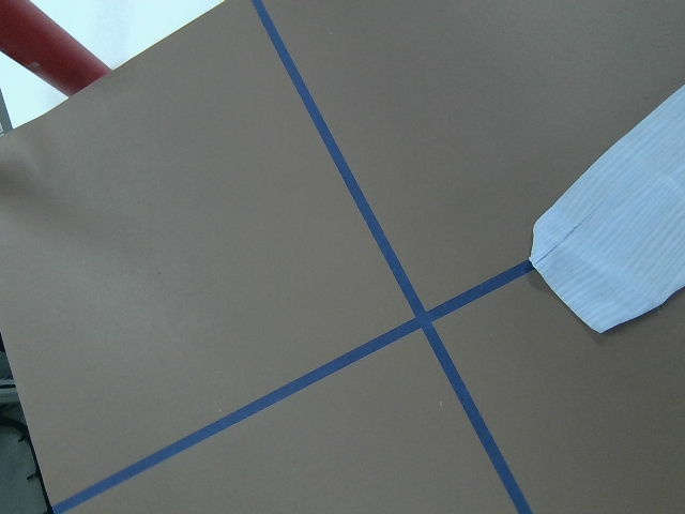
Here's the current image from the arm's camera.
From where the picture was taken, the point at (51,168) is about 0.549 m away.
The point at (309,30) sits 0.512 m from the camera.
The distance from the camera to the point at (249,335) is 0.465 m.
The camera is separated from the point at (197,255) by 0.492 m.
